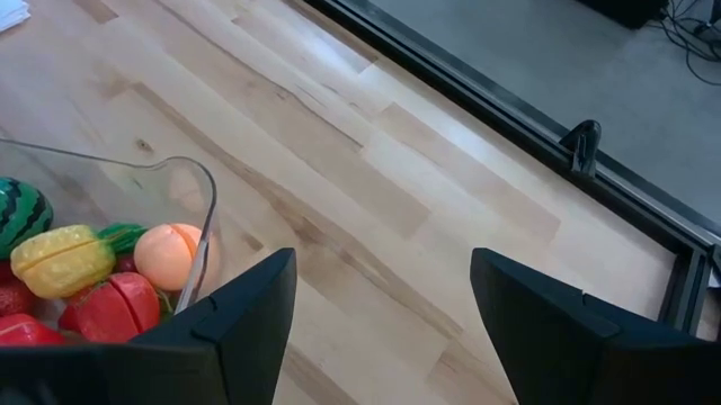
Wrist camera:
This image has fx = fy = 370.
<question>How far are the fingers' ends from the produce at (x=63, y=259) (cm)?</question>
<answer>25.1 centimetres</answer>
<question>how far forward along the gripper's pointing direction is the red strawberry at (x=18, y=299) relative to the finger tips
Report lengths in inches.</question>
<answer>4.4 inches</answer>
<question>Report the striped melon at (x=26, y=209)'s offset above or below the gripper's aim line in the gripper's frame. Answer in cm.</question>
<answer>3.9 centimetres down</answer>
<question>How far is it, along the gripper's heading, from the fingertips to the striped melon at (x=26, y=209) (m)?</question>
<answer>0.140 metres</answer>
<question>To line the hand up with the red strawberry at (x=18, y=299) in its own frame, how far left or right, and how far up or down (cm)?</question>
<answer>24.2 centimetres left and 9.4 centimetres down</answer>
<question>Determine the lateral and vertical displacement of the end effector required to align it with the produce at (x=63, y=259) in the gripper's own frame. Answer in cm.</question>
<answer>21.0 centimetres left and 6.7 centimetres down</answer>
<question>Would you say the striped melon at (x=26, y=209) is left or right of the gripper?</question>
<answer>left</answer>
